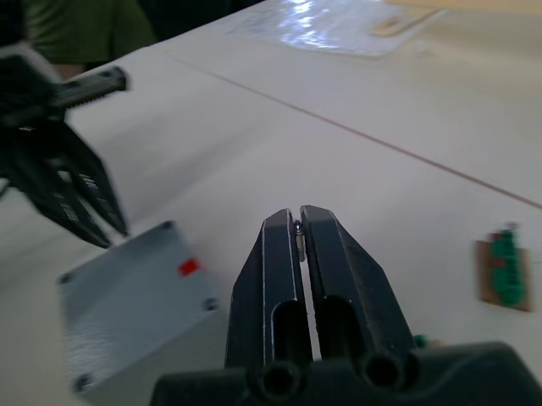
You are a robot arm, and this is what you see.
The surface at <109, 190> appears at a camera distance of 17cm.
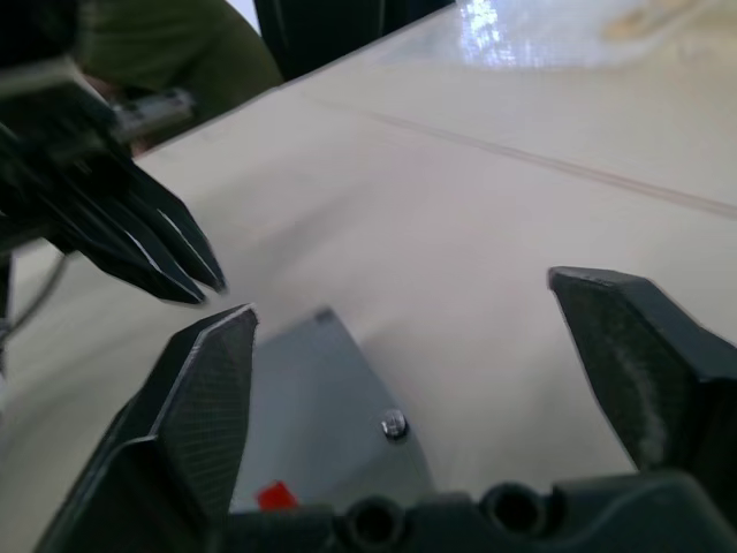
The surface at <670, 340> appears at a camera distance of 6cm.
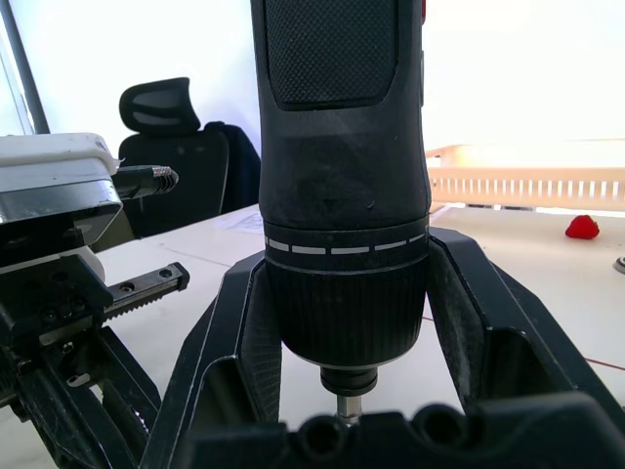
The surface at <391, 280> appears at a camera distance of 8cm.
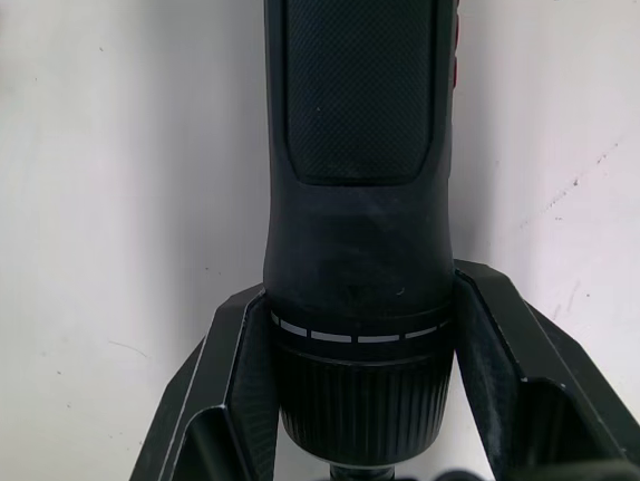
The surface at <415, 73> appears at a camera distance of 7cm.
